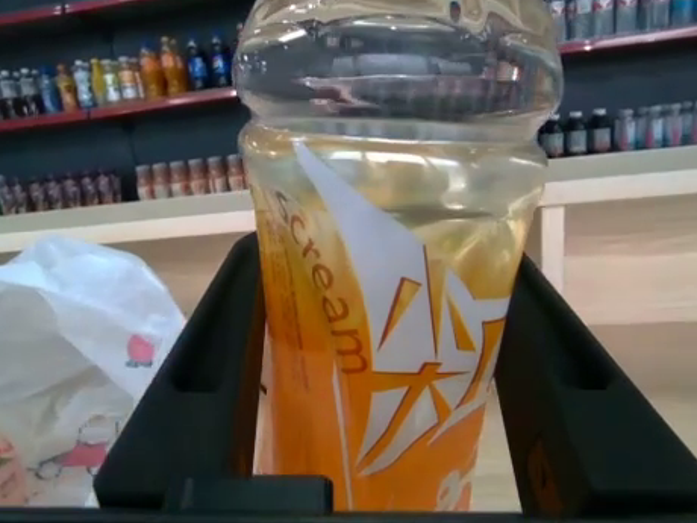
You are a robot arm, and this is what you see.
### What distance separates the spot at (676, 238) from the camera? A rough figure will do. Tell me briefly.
About 48 centimeters.

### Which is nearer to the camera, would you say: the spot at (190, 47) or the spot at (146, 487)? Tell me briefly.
Closer: the spot at (146, 487)

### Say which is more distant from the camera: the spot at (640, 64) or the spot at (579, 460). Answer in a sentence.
The spot at (640, 64) is more distant.

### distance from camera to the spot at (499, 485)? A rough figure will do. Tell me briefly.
34 centimeters, roughly.

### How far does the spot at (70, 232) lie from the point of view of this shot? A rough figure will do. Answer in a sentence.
It's about 46 centimeters away.

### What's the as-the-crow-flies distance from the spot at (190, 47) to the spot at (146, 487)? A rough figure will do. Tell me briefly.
Around 200 centimeters.

